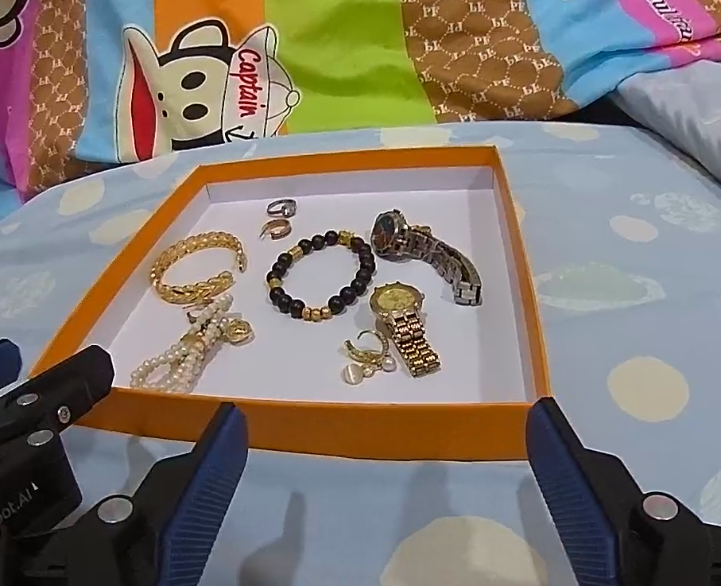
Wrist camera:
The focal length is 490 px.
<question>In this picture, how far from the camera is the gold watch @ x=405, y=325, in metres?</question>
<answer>0.207 metres</answer>
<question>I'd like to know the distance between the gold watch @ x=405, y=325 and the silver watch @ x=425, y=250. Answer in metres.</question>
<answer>0.063 metres</answer>
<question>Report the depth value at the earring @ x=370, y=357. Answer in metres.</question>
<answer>0.206 metres</answer>
